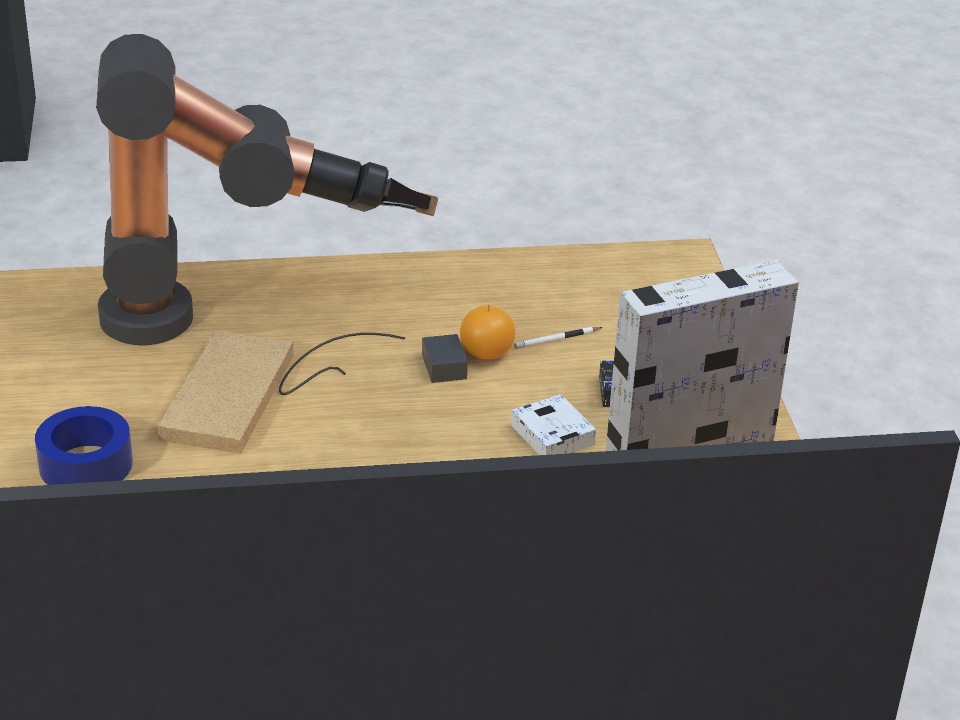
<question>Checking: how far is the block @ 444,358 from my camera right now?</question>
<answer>8 ft.</answer>
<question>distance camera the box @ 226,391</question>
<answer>8 ft.</answer>
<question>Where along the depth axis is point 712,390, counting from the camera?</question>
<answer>7 ft.</answer>
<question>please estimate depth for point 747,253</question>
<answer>13 ft.</answer>
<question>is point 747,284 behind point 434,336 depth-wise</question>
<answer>No.</answer>
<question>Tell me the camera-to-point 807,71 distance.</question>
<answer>15 ft.</answer>
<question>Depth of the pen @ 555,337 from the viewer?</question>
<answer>8 ft.</answer>
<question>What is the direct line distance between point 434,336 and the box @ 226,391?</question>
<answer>1 ft.</answer>
